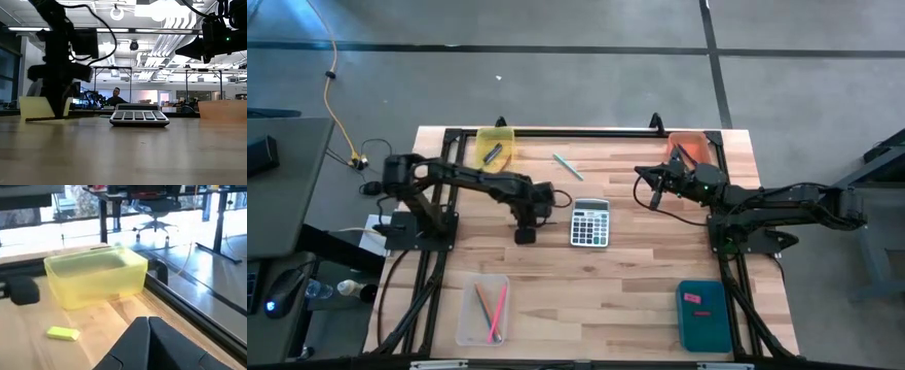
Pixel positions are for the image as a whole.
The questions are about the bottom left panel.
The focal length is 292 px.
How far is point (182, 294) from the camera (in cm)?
247.5
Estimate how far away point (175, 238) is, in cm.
371.6
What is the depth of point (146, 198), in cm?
238.2
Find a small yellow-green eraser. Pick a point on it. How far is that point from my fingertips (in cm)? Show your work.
Where the fingertips would meet: at (152, 328), depth: about 10.9 cm
Small yellow-green eraser: at (63, 333), depth: about 45.6 cm
Ahead = object depth - fingertip depth = 45.6 - 10.9 = 34.7 cm
Right of the fingertips: about -10.5 cm
Down from the fingertips: about 6.7 cm
Distance = sqrt(ahead^2 + right^2 + down^2) = sqrt(34.7^2 + (-10.5)^2 + 6.7^2) = 36.9 cm
